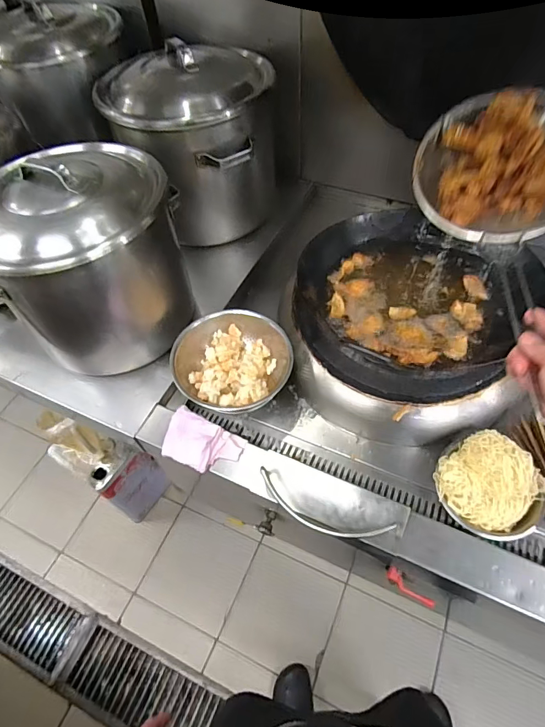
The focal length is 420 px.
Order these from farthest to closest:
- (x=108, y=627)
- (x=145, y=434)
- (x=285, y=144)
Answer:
(x=108, y=627)
(x=285, y=144)
(x=145, y=434)

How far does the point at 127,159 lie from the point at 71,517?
114.3cm

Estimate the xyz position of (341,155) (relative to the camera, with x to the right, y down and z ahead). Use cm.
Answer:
(17.5, -53.2, 107.7)

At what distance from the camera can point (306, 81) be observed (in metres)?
0.969

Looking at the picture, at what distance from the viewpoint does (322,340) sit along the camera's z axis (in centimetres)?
77.6

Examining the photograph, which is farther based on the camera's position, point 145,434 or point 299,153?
point 299,153

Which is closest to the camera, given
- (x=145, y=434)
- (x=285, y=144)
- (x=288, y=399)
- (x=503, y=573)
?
(x=503, y=573)

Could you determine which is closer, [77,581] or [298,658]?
[298,658]

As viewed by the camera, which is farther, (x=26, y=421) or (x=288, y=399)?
(x=26, y=421)

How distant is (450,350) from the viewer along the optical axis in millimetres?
711

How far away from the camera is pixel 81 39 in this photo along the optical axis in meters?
0.962

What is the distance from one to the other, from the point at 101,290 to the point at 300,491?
1.586 feet

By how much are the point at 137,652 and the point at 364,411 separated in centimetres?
97.0

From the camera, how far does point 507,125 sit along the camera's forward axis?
59.7 cm

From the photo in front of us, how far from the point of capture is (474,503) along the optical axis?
656 mm

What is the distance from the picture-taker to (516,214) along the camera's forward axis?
58.4 cm

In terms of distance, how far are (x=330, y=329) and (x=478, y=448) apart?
30.7 cm

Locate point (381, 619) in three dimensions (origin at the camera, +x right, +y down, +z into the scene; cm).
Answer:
(29.8, 69.8, 114.7)

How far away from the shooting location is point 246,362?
800 mm

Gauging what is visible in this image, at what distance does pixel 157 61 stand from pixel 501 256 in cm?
81.6

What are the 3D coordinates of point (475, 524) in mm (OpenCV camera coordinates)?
(318, 251, 659)

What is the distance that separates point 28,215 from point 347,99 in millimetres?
730

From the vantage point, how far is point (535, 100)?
58.4 centimetres
